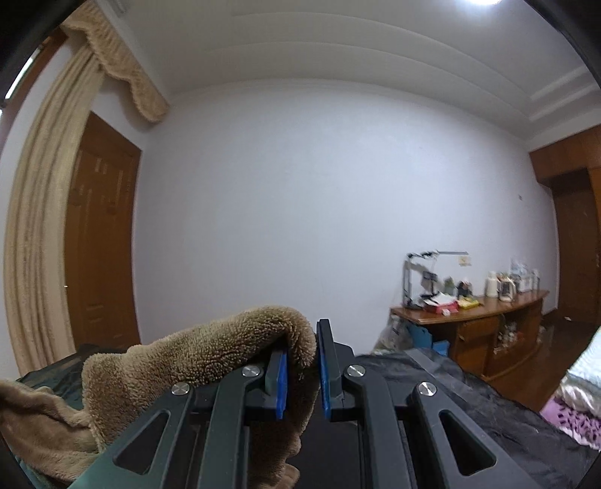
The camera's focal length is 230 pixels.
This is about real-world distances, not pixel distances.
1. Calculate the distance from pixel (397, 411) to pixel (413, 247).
1.88 meters
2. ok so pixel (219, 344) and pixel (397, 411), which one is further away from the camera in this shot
pixel (219, 344)
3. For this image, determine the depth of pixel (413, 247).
1.72 meters
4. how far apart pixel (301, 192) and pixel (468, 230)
1.62 meters
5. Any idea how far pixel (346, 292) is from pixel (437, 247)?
0.91 meters
